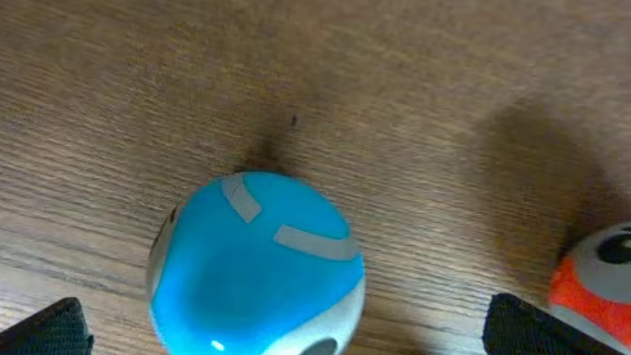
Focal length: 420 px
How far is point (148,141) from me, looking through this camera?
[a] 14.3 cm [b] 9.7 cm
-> [a] 14.3 cm
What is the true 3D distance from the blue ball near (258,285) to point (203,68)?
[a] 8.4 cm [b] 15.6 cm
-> [a] 8.4 cm
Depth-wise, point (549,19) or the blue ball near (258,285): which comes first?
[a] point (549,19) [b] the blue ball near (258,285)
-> [b] the blue ball near (258,285)
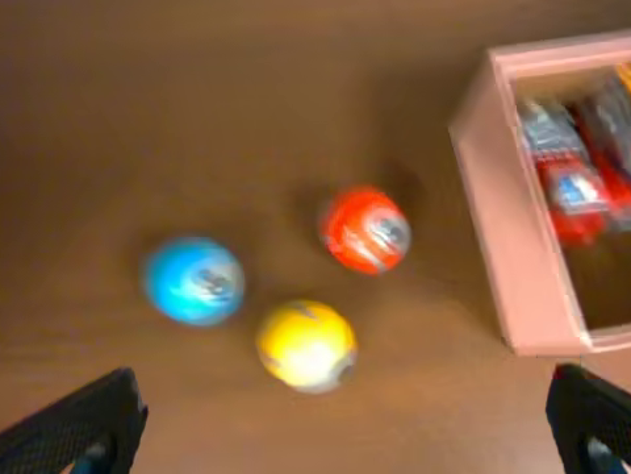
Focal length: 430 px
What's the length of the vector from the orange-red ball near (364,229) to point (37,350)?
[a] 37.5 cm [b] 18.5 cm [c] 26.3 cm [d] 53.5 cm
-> [c] 26.3 cm
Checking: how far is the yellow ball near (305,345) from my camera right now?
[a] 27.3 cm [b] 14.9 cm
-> [a] 27.3 cm
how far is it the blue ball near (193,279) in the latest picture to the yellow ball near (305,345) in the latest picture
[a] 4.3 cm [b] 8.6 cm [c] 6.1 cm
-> [b] 8.6 cm
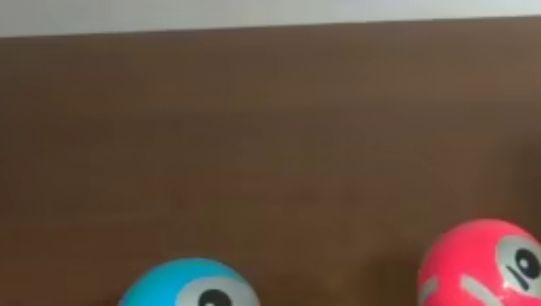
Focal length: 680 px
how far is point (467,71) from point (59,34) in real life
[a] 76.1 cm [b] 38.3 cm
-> [b] 38.3 cm
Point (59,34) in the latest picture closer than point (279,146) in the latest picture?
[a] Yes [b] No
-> [b] No
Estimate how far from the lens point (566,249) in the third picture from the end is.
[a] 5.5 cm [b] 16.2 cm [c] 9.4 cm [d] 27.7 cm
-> [b] 16.2 cm
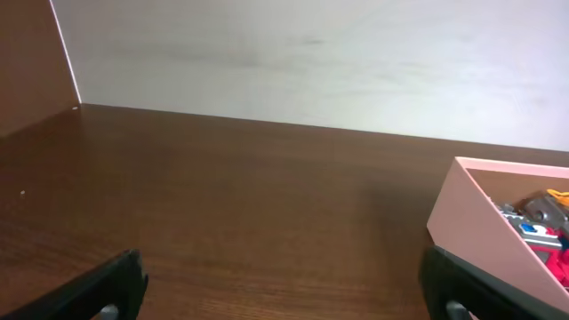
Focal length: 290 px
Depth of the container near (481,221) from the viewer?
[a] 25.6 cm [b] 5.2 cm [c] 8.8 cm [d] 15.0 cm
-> [a] 25.6 cm
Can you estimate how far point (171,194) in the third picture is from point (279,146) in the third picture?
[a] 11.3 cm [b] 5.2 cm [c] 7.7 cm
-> [c] 7.7 cm
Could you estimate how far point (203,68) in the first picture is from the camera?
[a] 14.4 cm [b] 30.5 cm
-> [a] 14.4 cm
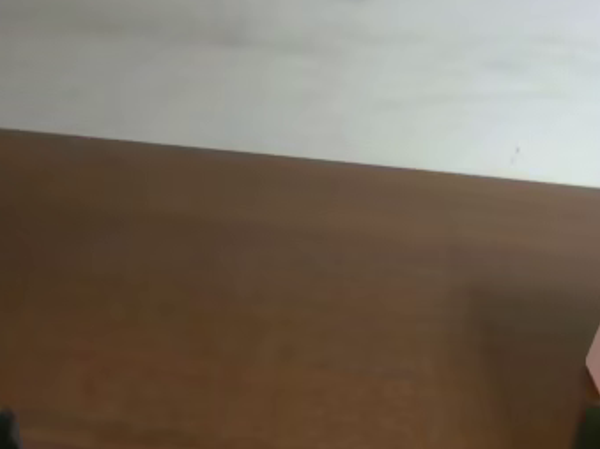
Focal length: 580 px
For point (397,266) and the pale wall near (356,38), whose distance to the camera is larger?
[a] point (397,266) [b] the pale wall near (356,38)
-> [b] the pale wall near (356,38)
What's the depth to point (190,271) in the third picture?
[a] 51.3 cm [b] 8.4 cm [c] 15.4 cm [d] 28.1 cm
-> [d] 28.1 cm
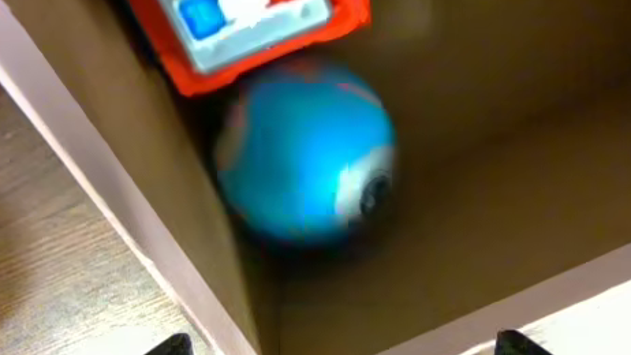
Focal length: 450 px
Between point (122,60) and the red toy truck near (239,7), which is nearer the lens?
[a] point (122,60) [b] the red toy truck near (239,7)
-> [b] the red toy truck near (239,7)
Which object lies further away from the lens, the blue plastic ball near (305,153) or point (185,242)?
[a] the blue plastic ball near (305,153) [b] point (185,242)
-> [a] the blue plastic ball near (305,153)
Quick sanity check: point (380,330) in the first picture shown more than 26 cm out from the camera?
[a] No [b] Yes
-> [a] No
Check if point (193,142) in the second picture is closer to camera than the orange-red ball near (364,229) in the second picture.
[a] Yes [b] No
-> [b] No
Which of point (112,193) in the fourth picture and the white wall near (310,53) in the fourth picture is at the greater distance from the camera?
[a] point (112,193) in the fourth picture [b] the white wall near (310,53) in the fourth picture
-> [b] the white wall near (310,53) in the fourth picture
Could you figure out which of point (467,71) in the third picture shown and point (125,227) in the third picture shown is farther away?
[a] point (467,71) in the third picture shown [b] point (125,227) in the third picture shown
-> [a] point (467,71) in the third picture shown
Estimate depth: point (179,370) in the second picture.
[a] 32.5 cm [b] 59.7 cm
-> [a] 32.5 cm
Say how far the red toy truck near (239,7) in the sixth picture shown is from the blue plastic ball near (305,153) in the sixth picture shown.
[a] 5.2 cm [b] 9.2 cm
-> [a] 5.2 cm
